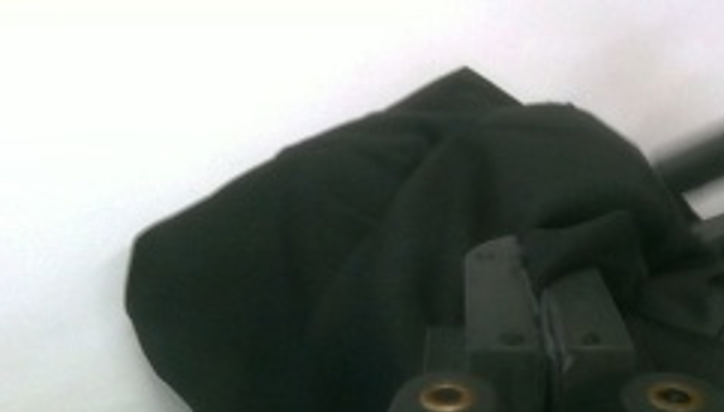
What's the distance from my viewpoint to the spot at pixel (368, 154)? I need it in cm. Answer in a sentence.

Looking through the camera, the spot at pixel (368, 154) is about 26.2 centimeters away.

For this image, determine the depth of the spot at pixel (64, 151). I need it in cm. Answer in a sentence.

The spot at pixel (64, 151) has a depth from the camera of 27.5 centimeters.

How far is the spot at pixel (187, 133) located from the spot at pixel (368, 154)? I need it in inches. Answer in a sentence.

The distance from the spot at pixel (187, 133) to the spot at pixel (368, 154) is 3.1 inches.

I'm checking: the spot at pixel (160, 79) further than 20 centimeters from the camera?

Yep

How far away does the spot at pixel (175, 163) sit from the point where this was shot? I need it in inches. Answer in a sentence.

In camera coordinates, the spot at pixel (175, 163) has a depth of 10.9 inches.

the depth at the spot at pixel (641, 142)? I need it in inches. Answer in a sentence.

In camera coordinates, the spot at pixel (641, 142) has a depth of 12.3 inches.

